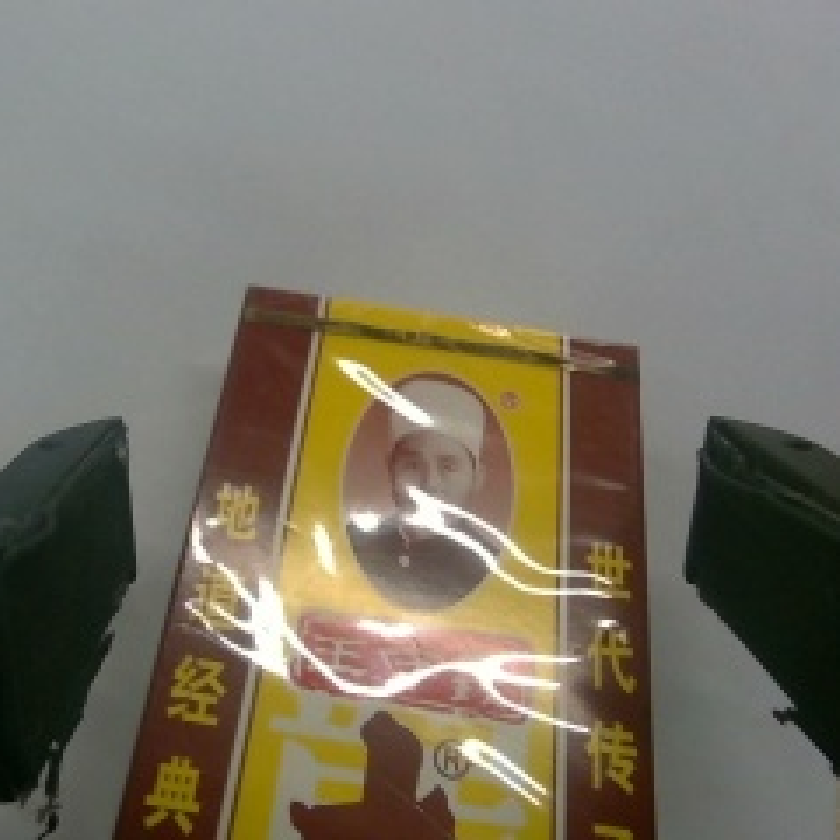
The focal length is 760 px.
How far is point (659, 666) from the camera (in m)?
0.121
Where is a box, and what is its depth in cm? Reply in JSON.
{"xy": [400, 680], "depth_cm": 9.0}
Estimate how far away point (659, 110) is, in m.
0.174
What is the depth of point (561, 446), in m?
0.105
